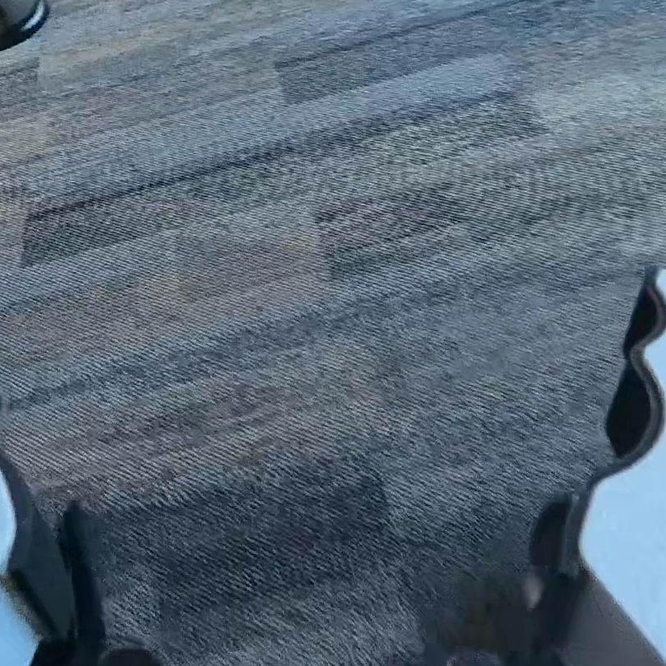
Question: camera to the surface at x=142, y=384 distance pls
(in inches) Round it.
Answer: Depth: 41 inches.

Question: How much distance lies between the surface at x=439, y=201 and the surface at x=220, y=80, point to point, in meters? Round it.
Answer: Roughly 0.60 meters.

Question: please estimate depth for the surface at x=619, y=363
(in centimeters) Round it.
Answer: The camera is 97 centimeters from the surface at x=619, y=363.

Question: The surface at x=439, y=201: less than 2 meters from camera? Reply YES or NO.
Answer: YES

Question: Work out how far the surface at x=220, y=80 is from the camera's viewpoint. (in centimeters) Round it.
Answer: Roughly 141 centimeters from the viewpoint.

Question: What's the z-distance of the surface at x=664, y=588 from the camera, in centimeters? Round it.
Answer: Somewhere near 7 centimeters.

